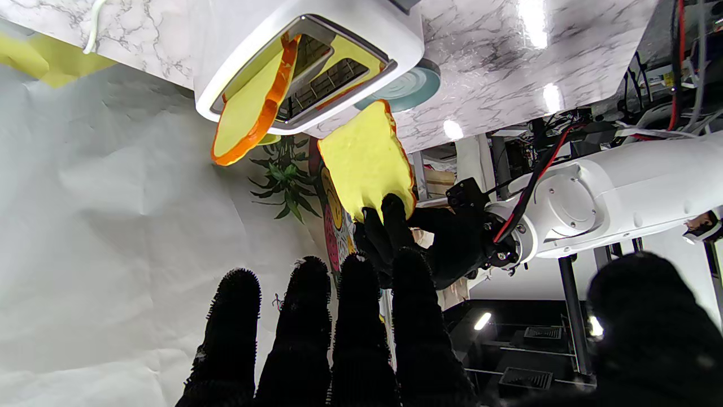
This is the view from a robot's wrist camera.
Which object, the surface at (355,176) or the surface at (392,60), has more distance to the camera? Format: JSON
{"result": "surface at (355,176)"}
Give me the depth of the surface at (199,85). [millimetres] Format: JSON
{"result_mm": 292}
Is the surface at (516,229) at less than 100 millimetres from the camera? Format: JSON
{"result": false}
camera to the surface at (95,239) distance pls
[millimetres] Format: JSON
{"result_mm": 650}
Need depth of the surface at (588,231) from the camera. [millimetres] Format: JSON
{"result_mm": 363}
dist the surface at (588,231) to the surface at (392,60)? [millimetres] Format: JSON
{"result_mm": 307}
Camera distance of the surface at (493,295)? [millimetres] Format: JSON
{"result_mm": 5641}
